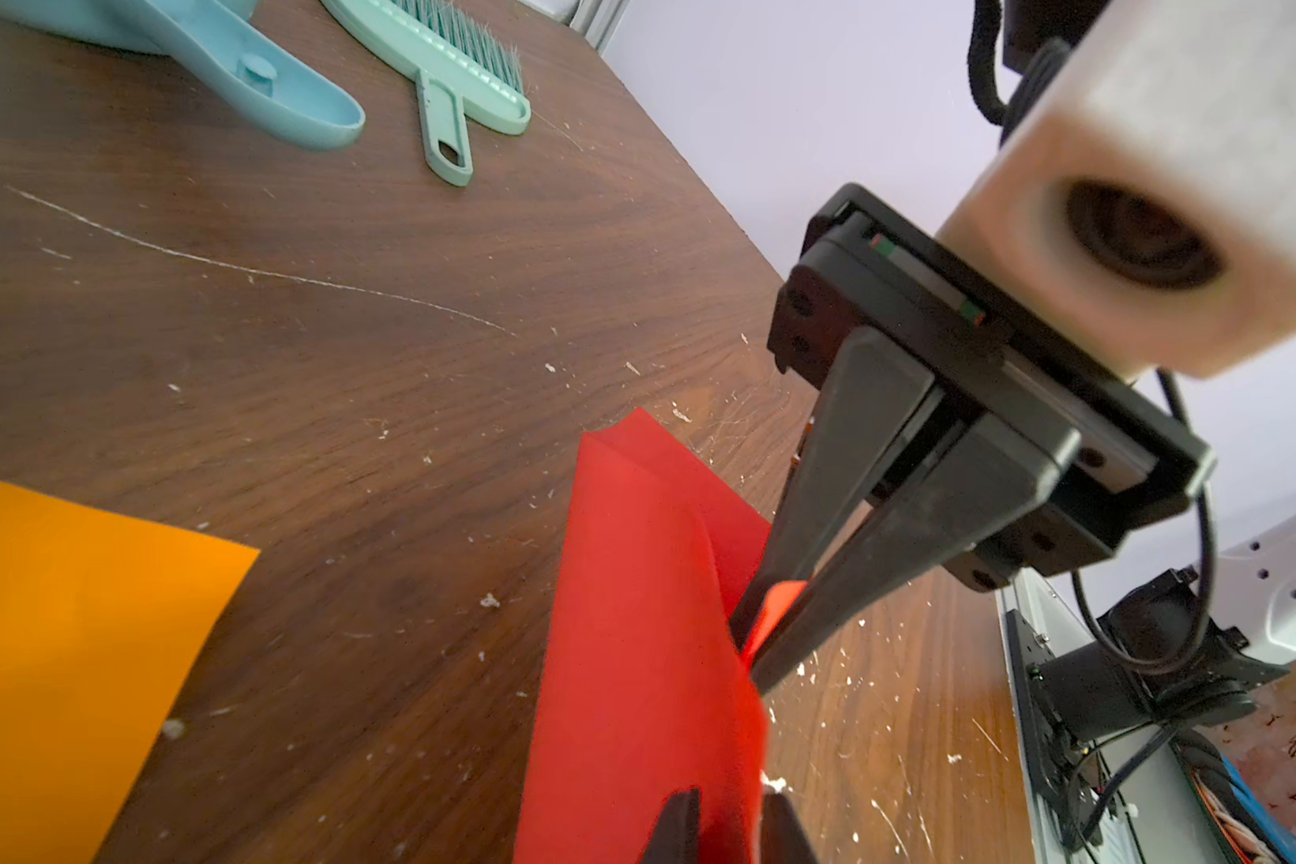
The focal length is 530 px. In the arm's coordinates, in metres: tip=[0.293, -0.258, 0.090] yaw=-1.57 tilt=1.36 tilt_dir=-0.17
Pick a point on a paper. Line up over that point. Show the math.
Paper: at (96, 595)
Where the gripper would land: (722, 803)
Error right in the picture ≈ -0.111 m
Error up in the picture ≈ 0.033 m
Picture right, in the arm's axes = (cos(yaw), sin(yaw)) = (cos(-1.57), sin(-1.57)) = (0.001, -1.000)
Picture up, in the arm's axes = (-sin(yaw), cos(yaw)) = (1.000, 0.001)
Move = error right * picture right + error up * picture up = -0.111 * (0.001, -1.000) + 0.033 * (1.000, 0.001) = (0.033, 0.111) m
New position = tip + move = (0.293, -0.258) + (0.033, 0.111) = (0.326, -0.147) m
Distance to move = sqrt(0.033^2 + 0.111^2) = 0.116 m
Already lined up (within 0.02 m)? 0.116 >= 0.02, so no
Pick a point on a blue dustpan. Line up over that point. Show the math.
Blue dustpan: at (185, 23)
Where the gripper would land: (722, 803)
Error right in the picture ≈ -0.187 m
Error up in the picture ≈ 0.179 m
Picture right, in the arm's axes = (cos(yaw), sin(yaw)) = (cos(-1.57), sin(-1.57)) = (0.001, -1.000)
Picture up, in the arm's axes = (-sin(yaw), cos(yaw)) = (1.000, 0.001)
Move = error right * picture right + error up * picture up = -0.187 * (0.001, -1.000) + 0.179 * (1.000, 0.001) = (0.179, 0.187) m
New position = tip + move = (0.293, -0.258) + (0.179, 0.187) = (0.472, -0.071) m
Distance to move = sqrt(0.179^2 + 0.187^2) = 0.259 m
Already lined up (within 0.02 m)? 0.259 >= 0.02, so no
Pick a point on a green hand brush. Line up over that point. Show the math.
Green hand brush: at (407, 23)
Where the gripper would land: (722, 803)
Error right in the picture ≈ -0.194 m
Error up in the picture ≈ 0.363 m
Picture right, in the arm's axes = (cos(yaw), sin(yaw)) = (cos(-1.57), sin(-1.57)) = (0.001, -1.000)
Picture up, in the arm's axes = (-sin(yaw), cos(yaw)) = (1.000, 0.001)
Move = error right * picture right + error up * picture up = -0.194 * (0.001, -1.000) + 0.363 * (1.000, 0.001) = (0.363, 0.194) m
New position = tip + move = (0.293, -0.258) + (0.363, 0.194) = (0.656, -0.064) m
Distance to move = sqrt(0.363^2 + 0.194^2) = 0.412 m
Already lined up (within 0.02 m)? 0.412 >= 0.02, so no
